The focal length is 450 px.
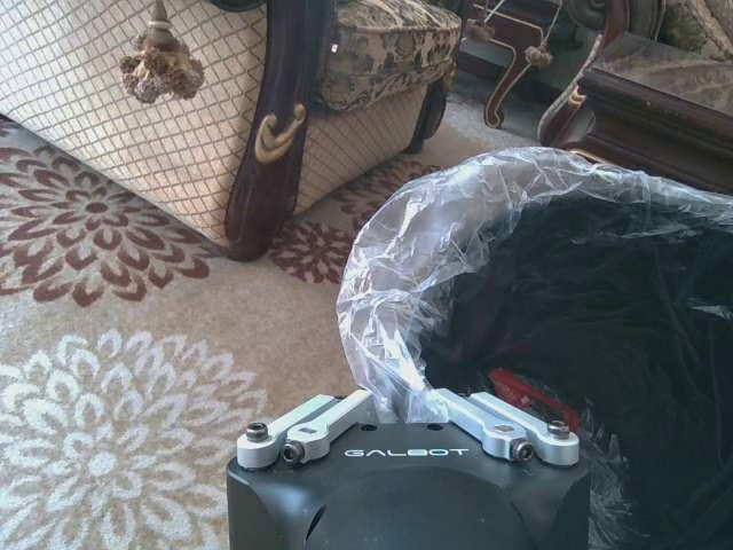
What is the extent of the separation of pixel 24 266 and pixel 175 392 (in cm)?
36.7

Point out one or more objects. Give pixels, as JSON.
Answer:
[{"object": "black trash bin", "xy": [550, 298]}]

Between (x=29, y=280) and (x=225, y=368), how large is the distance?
361mm

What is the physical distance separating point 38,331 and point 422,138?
1.154 m

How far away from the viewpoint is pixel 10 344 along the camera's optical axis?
2.088 feet

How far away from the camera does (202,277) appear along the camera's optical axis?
0.829 meters

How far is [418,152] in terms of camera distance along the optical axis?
58.91 inches

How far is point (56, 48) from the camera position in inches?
30.54

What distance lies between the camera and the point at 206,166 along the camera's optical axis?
2.425 feet

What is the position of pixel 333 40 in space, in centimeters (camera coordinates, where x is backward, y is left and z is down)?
(-74.5, 5.8, -40.2)

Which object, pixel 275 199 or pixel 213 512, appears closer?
pixel 213 512

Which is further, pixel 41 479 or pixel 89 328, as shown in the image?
pixel 89 328

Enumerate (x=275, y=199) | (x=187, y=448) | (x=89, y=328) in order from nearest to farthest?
(x=187, y=448) < (x=89, y=328) < (x=275, y=199)

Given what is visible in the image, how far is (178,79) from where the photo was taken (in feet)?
1.652

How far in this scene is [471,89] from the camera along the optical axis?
2.275m

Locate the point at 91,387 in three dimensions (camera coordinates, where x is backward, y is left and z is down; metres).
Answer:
(-0.617, 0.383, 0.146)

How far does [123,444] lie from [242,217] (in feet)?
1.290

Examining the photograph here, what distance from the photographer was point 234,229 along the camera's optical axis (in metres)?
0.798
